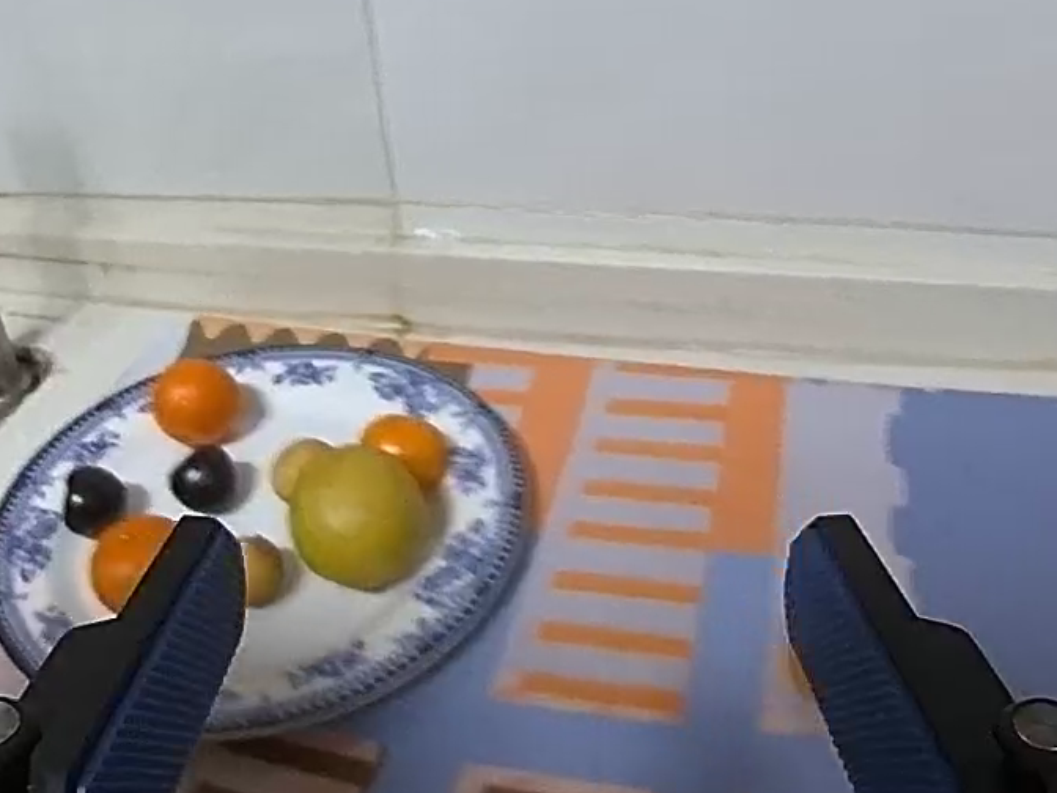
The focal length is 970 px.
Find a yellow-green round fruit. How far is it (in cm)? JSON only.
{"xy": [356, 501], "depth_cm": 31.6}
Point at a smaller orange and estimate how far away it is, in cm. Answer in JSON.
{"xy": [198, 394], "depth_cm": 39.2}
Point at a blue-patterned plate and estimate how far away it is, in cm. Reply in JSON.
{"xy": [329, 650], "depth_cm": 30.1}
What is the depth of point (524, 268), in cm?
45.5
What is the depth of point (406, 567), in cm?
32.4
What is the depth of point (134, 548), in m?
0.310
